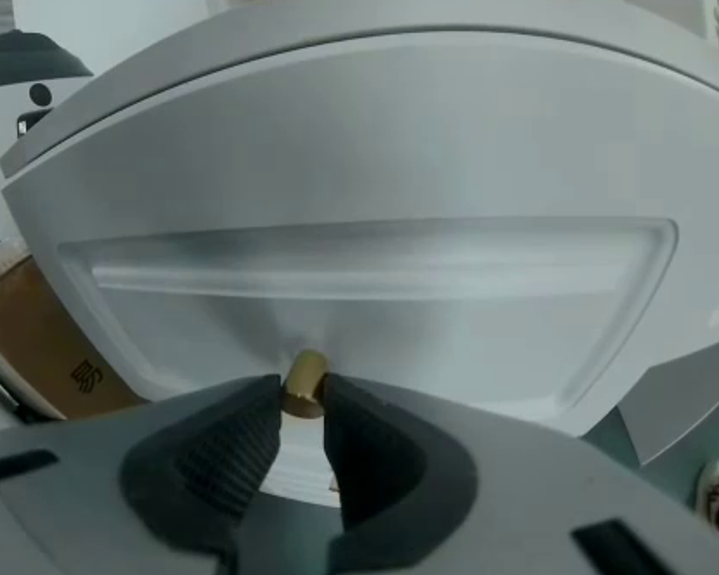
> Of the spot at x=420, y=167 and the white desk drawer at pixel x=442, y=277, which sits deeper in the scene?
white desk drawer at pixel x=442, y=277
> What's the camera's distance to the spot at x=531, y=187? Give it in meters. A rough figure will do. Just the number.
0.07
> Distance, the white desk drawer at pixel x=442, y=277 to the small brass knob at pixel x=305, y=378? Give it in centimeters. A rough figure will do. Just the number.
7
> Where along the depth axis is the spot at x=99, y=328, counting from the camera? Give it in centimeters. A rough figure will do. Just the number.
12
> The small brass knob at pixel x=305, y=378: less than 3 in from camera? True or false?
false
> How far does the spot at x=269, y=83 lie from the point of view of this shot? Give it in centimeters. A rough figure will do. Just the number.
5
